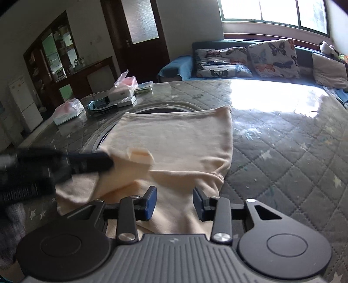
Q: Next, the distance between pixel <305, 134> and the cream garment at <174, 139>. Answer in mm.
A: Roughly 279 millimeters in a straight line.
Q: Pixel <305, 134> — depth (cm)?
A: I'd estimate 24.7 centimeters.
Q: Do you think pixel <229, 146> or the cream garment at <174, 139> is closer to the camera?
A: That would be pixel <229, 146>.
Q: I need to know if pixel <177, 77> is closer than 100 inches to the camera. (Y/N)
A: Y.
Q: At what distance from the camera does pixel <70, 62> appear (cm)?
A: I'd say 253.7 centimeters.
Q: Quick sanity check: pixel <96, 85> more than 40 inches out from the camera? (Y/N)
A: Y.
